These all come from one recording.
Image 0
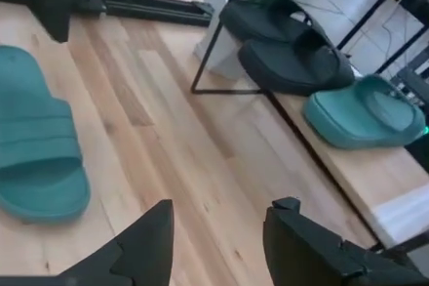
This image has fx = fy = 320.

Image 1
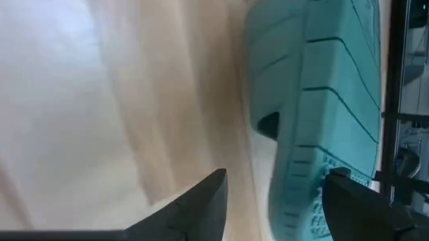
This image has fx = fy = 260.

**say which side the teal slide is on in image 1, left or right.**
Right.

